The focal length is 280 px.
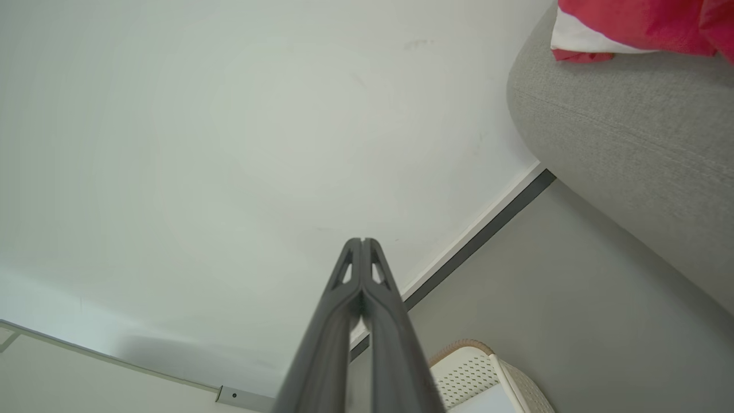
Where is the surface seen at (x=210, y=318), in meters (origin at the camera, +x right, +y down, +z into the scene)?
(-0.476, 0.276, 0.853)

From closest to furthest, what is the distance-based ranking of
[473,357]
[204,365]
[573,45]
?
[573,45] < [473,357] < [204,365]

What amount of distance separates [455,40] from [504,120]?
0.181 meters

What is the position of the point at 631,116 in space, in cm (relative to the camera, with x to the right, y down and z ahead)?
(20.5, -8.7, 20.5)

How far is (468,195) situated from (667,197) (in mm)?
460

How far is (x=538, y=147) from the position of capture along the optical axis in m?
0.371

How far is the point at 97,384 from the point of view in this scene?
67.9cm

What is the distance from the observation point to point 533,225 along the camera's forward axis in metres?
0.629

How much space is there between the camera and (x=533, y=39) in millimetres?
341

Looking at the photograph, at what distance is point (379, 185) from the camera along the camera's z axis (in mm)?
623

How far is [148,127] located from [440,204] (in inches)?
24.75

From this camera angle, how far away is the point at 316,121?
0.541m

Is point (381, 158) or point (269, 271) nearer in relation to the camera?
point (381, 158)

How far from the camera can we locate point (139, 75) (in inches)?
19.03

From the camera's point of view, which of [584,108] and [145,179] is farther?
[145,179]

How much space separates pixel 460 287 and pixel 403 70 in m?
0.533

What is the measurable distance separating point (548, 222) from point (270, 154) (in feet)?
2.009

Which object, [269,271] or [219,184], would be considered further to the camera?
[269,271]

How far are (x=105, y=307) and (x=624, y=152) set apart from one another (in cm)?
119.4

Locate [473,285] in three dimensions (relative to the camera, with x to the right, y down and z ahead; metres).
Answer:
(0.273, 0.142, 0.703)

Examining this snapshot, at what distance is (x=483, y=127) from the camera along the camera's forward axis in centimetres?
55.8

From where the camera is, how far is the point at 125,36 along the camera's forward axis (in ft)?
1.470

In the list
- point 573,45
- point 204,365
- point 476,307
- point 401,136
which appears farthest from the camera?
point 204,365
